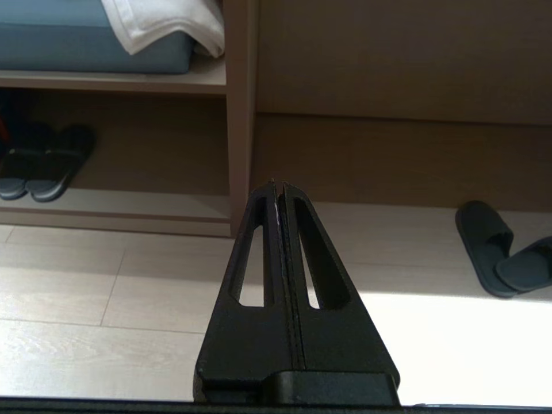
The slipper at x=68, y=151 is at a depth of 100.6 cm.
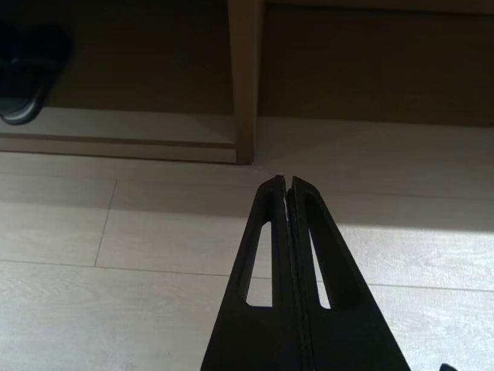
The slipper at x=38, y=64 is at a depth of 86.8 cm.
